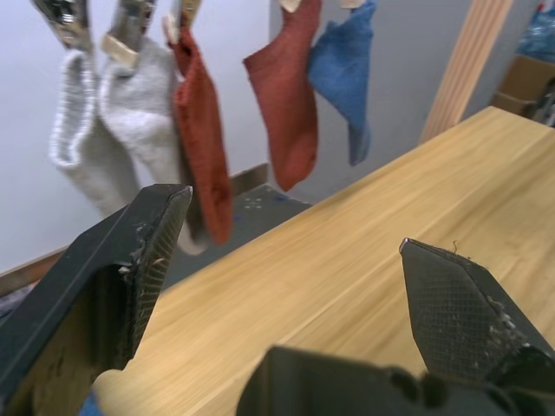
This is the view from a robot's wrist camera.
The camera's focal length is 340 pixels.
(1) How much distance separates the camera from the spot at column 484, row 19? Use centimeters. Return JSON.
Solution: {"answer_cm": 44.9}
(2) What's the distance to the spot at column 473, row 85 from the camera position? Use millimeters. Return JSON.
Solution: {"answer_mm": 495}
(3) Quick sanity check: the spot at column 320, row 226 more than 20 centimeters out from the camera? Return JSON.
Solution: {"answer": true}
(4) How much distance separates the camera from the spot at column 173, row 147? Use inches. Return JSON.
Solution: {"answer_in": 8.3}
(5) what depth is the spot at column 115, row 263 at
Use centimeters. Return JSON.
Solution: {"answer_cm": 6.1}
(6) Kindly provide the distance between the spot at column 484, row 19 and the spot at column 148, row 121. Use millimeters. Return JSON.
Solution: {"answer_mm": 478}
